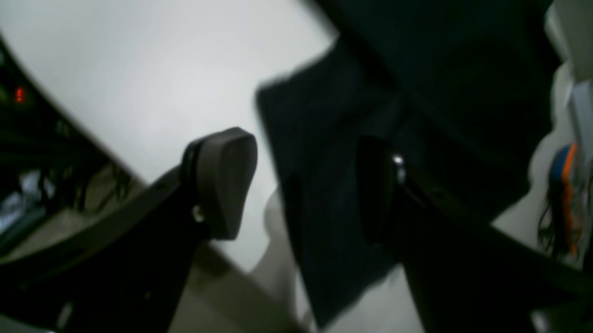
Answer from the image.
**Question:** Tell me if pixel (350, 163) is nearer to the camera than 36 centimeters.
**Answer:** Yes

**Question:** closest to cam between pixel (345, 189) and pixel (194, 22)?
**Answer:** Pixel (194, 22)

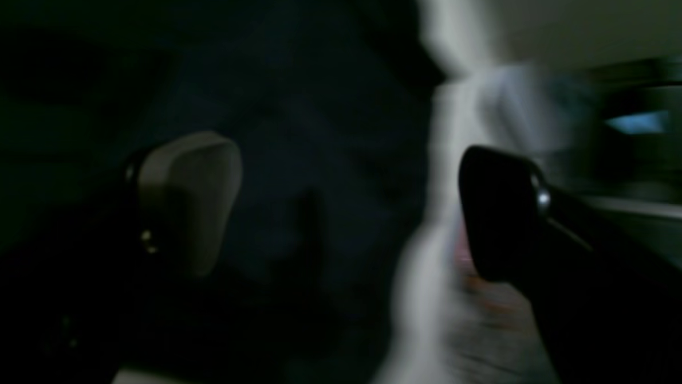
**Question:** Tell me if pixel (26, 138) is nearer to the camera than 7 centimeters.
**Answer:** No

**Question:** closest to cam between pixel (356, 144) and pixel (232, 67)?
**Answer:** Pixel (232, 67)

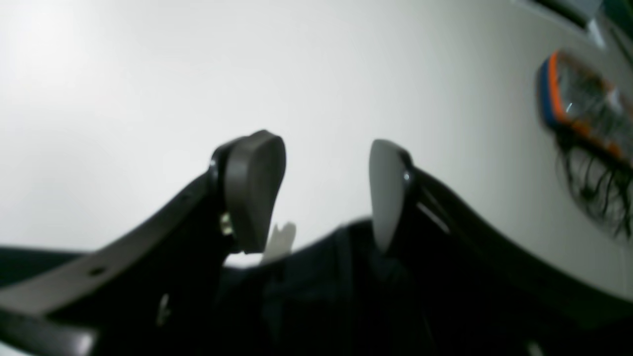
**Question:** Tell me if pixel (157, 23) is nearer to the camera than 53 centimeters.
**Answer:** Yes

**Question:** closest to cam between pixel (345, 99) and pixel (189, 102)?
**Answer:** Pixel (189, 102)

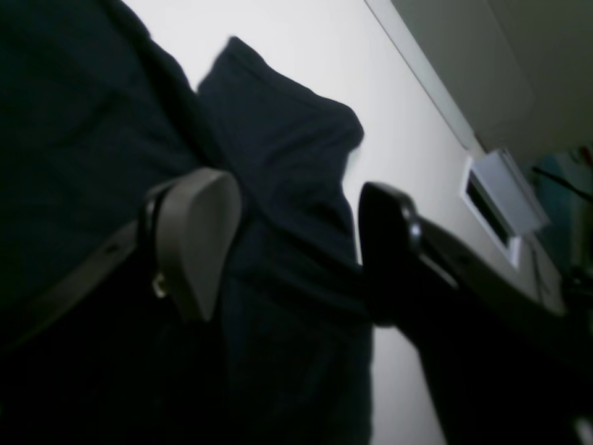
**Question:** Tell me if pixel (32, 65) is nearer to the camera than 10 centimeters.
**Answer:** No

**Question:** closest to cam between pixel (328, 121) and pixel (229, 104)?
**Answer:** Pixel (229, 104)

